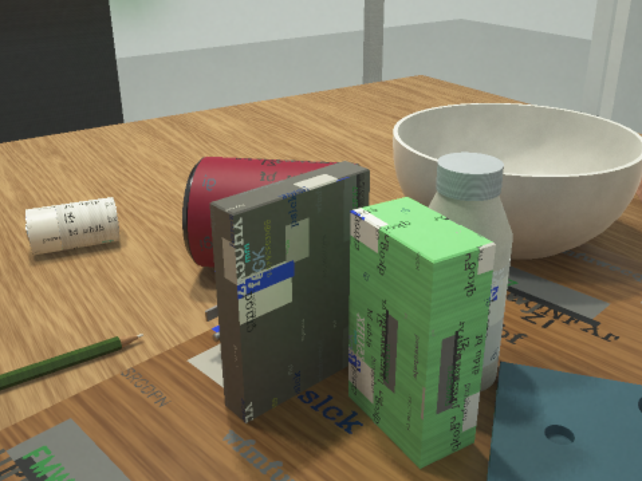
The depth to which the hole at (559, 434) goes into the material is 0.005 meters.
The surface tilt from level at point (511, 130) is 82 deg.
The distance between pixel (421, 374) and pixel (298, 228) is 0.083 meters.
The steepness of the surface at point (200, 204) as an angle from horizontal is 59 deg.
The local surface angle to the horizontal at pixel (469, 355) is 90 deg.
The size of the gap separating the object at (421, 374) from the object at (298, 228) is 0.018 meters.
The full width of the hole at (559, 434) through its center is 0.013 meters.
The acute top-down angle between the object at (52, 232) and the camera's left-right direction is 22 deg.
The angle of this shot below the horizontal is 26 deg.
